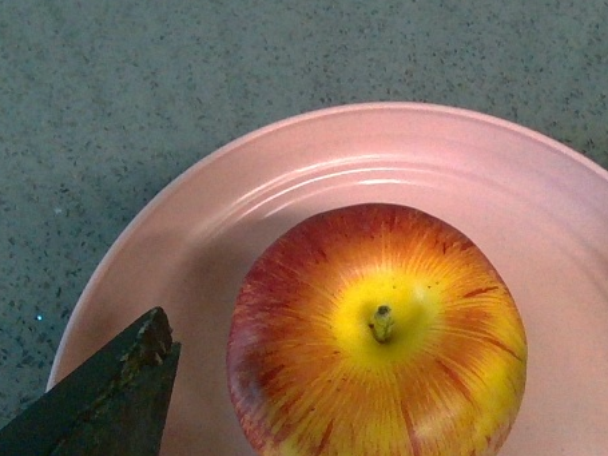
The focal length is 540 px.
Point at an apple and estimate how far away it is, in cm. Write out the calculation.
Location: (378, 352)
Endpoints: (227, 359), (525, 359)
Apparent size = 525 - 227 = 298 px
Real size: about 6.3 cm
Depth = focal length * real size / apparent size = 540 * 6.3 / 298 = 11.4 cm
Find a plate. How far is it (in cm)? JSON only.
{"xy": [580, 249], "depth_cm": 18.0}
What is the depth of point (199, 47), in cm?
26.3
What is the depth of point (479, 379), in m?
0.106
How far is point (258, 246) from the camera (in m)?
0.186
